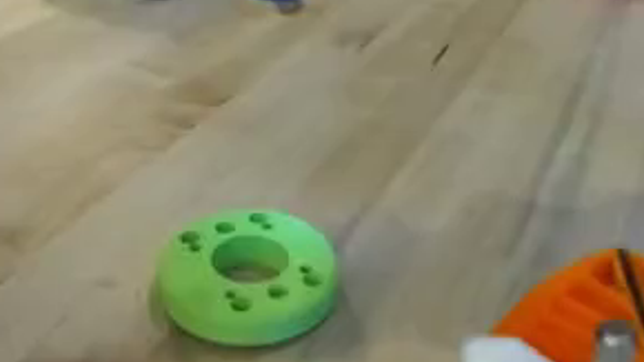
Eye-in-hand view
Of the surface at (x=502, y=89) and the surface at (x=67, y=161), which is a longer way from the camera?
Answer: The surface at (x=502, y=89)
The surface at (x=67, y=161) from the surface at (x=502, y=89), distance, in meters?
Answer: About 0.321 m
I'd like the distance from the camera to the surface at (x=529, y=196). (Unit: meters)
Answer: About 0.508 m
Tell me the distance from the viewpoint to the surface at (x=269, y=343). (Unit: meters)
Answer: About 0.383 m
From the camera's point of view, how much farther is the surface at (x=21, y=29) than the surface at (x=227, y=356), in meters?
Answer: About 0.272 m
Give an estimate of the distance between the surface at (x=269, y=343) and the surface at (x=227, y=356). (Unit: meters)
Answer: About 0.020 m
So how far away from us is the surface at (x=636, y=214) in this picture, in meters?
Answer: About 0.498 m
